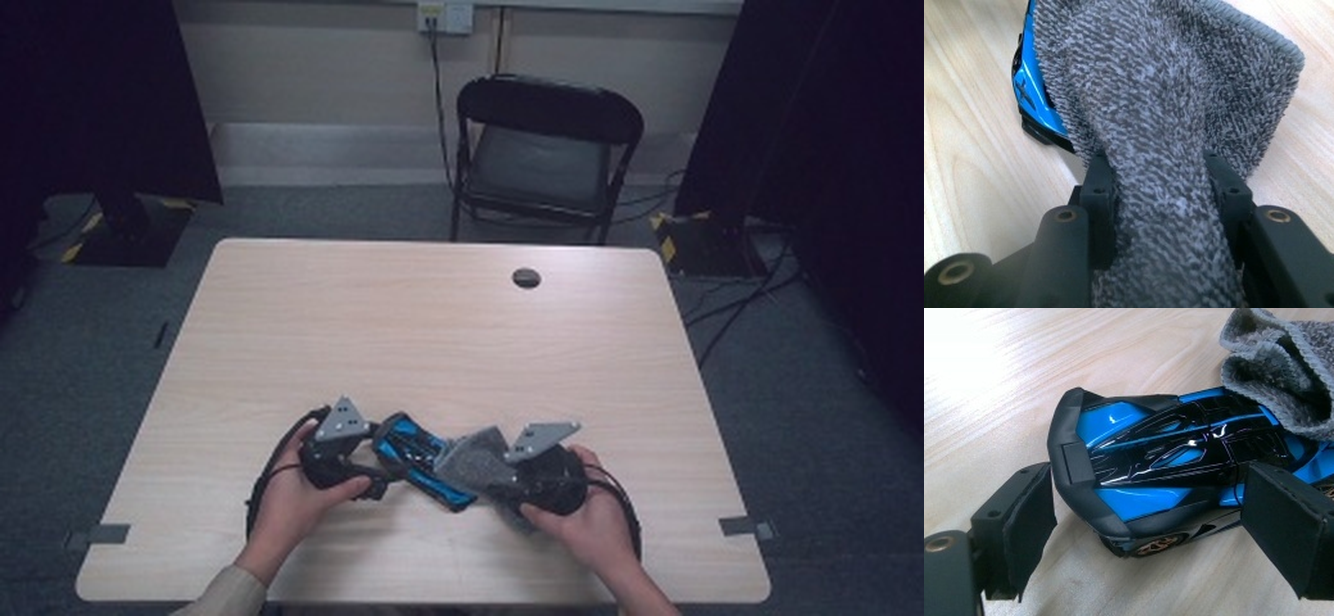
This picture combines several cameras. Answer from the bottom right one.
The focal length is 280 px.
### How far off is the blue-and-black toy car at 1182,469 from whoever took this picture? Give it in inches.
~3.7in

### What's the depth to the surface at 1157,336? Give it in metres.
~0.208m

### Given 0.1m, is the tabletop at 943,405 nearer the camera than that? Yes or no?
No

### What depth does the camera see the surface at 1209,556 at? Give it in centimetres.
~11.9cm

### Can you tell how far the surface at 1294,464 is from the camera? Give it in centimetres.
~10.3cm

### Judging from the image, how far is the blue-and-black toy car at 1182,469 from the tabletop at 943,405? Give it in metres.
~0.137m

